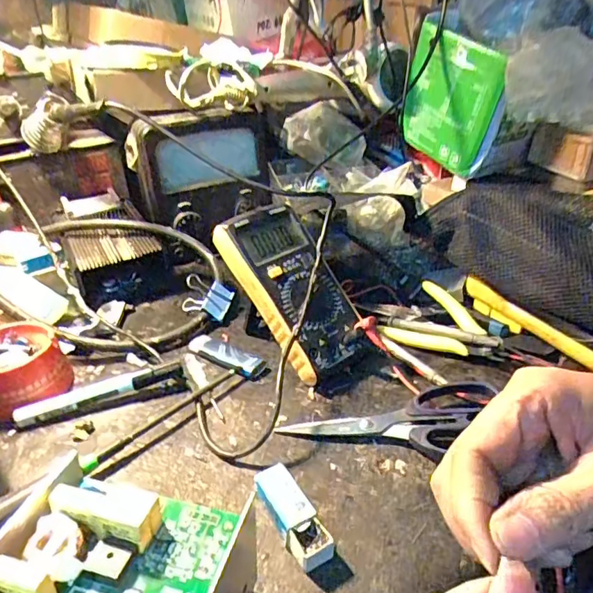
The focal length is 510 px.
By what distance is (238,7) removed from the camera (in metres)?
0.78

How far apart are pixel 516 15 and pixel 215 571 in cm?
54.7

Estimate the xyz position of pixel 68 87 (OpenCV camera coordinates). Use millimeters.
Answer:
(-315, -289, 705)

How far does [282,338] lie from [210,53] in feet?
1.36

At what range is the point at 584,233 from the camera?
44.4 centimetres

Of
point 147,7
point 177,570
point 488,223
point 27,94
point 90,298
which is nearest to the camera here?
point 177,570

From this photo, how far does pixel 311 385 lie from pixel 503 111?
0.34 m

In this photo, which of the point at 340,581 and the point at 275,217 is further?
the point at 275,217

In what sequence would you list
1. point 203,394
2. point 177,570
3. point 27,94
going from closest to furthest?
point 177,570 < point 203,394 < point 27,94

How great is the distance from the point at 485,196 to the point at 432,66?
179 mm

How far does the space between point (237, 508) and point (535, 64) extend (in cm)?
46.4

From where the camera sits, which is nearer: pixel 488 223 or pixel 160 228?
pixel 488 223

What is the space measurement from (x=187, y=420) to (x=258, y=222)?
190 mm

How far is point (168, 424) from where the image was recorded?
0.42m

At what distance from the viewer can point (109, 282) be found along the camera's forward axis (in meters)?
0.61

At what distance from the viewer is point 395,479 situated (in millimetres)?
366

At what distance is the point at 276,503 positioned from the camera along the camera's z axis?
1.081ft

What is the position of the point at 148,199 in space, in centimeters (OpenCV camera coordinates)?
(-19.2, -12.6, 66.5)

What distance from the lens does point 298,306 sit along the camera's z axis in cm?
45.9

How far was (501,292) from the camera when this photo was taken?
0.49m

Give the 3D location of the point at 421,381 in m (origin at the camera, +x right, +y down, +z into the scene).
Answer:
(0.111, 0.076, 0.454)

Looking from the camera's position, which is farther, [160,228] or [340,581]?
[160,228]

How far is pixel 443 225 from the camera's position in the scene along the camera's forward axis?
51.8 cm
